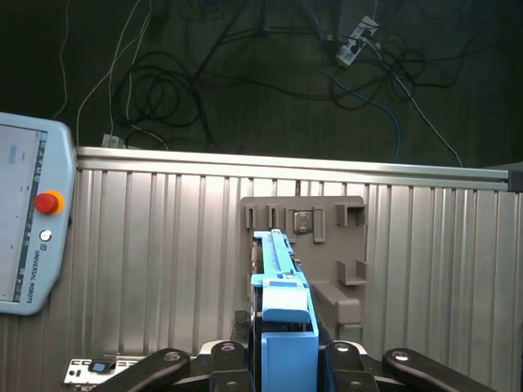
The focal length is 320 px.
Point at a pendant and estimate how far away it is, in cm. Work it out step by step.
Position in the image: (25, 229)
Edges: (38, 118), (38, 311)
Span in the image = 311 - 118 = 193 px
Real span ≈ 29.1 cm
Distance from the camera = focal length * real span / span in the image = 320 * 29.1 / 193 = 48.2 cm
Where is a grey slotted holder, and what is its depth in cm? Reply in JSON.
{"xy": [318, 238], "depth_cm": 52.8}
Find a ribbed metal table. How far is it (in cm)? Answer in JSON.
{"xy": [163, 244], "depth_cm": 52.5}
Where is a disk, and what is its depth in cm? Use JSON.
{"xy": [283, 305], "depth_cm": 11.2}
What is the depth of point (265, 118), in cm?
137.7
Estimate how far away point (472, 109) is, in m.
1.44
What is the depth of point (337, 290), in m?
0.48
